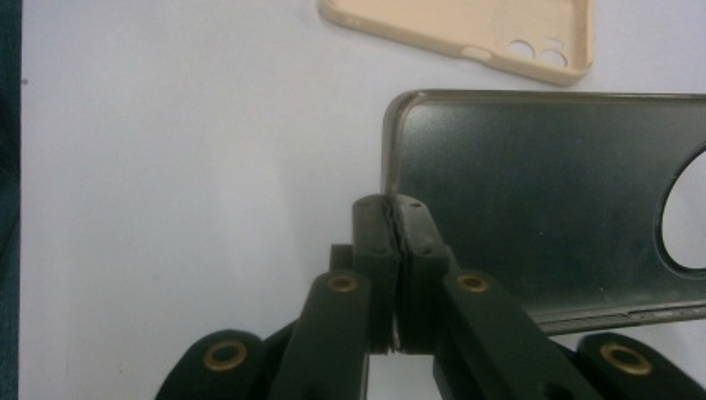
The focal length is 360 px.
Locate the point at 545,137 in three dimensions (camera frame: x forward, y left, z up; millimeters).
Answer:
(90, -48, 16)

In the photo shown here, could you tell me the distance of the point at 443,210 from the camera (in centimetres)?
9.8

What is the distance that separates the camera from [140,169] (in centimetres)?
17.8

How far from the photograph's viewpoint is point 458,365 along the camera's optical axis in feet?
0.207

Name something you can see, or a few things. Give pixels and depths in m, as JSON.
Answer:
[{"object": "dark phone case", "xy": [535, 207], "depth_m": 0.095}, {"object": "beige phone case", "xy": [467, 34], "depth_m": 0.225}]

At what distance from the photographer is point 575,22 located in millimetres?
237

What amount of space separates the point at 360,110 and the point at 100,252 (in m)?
0.144

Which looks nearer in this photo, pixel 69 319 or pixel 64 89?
pixel 69 319

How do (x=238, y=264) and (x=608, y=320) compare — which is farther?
(x=238, y=264)

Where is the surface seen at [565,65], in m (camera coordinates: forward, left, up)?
(0.225, -0.133, 0.084)

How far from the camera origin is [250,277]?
0.543ft

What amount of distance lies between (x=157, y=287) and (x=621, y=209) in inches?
6.91

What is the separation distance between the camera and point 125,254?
164 millimetres

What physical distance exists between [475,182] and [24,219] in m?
0.197

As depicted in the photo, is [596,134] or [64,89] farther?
[64,89]

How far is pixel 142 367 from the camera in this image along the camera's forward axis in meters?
0.149

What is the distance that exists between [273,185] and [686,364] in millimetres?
210

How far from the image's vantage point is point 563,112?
0.088m
